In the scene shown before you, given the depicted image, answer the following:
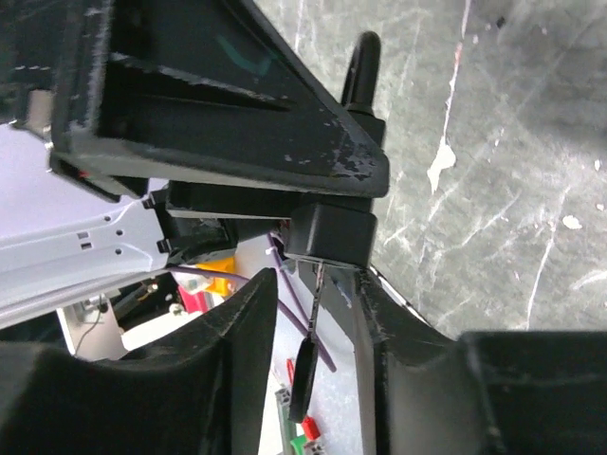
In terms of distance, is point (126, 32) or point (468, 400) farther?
point (126, 32)

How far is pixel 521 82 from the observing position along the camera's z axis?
6.93 inches

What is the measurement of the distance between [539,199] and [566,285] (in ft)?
0.141

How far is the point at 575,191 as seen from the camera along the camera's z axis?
0.168 metres

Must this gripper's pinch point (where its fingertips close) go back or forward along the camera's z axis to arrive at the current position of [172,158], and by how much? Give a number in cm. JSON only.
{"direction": "back", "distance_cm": 4.7}

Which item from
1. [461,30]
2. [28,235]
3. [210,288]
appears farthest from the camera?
[210,288]

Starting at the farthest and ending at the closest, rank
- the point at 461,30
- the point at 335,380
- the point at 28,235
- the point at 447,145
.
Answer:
the point at 335,380 → the point at 28,235 → the point at 447,145 → the point at 461,30

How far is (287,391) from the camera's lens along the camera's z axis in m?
0.813

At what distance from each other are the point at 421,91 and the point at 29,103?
19.6 centimetres

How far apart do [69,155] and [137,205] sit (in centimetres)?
32.8

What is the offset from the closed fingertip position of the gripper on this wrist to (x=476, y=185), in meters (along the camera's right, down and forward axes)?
(0.090, -0.041, 0.069)

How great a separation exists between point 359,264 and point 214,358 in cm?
6.1

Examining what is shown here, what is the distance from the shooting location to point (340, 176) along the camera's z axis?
0.118 m

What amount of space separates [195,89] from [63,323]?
0.991 m

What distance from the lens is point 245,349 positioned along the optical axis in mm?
98

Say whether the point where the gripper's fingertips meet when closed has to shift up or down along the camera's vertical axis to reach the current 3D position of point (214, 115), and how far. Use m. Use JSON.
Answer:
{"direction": "up", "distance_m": 0.049}

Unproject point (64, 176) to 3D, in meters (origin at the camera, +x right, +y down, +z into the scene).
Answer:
(-0.069, -0.015, 0.124)

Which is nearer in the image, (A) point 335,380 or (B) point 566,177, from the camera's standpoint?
(B) point 566,177

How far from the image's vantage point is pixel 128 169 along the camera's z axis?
10.9 cm

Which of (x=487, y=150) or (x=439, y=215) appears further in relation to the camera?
(x=439, y=215)

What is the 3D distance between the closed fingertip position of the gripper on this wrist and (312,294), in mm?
365

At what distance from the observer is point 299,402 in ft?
0.482

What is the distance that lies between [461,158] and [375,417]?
0.576 ft

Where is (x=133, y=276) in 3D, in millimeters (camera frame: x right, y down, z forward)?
(-185, 53, 461)

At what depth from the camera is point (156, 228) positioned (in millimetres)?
415

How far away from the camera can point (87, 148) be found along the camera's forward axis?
9.7 cm

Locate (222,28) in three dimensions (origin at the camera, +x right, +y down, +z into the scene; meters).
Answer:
(-0.023, -0.056, 0.117)
